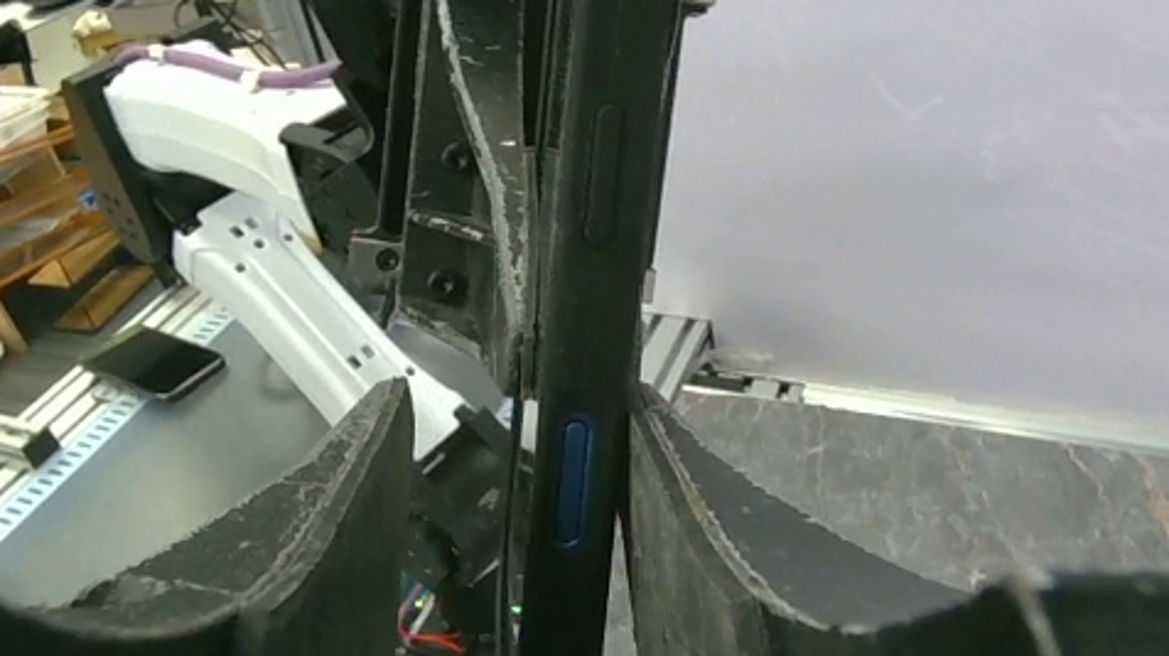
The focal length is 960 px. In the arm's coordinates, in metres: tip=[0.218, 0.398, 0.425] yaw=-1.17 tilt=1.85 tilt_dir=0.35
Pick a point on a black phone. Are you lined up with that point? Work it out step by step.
Black phone: pixel (612, 42)
Where the gripper would land, going straight down: (516, 401)
Error right in the image ≈ 0.022 m
Error up in the image ≈ -0.003 m
Image right, in the arm's axes = (cos(yaw), sin(yaw)) = (cos(-1.17), sin(-1.17)) = (0.390, -0.921)
Image up, in the arm's axes = (-sin(yaw), cos(yaw)) = (0.921, 0.390)
Move = error right · image right + error up · image up = 0.022 · (0.390, -0.921) + (-0.003) · (0.921, 0.390) = (0.006, -0.021) m
New position = tip + move = (0.218, 0.398) + (0.006, -0.021) = (0.224, 0.377) m
Length of the move = √(0.006² + (-0.021)²) = 0.022 m
Lined up (within 0.02 m)? 0.022 ≥ 0.02, so no
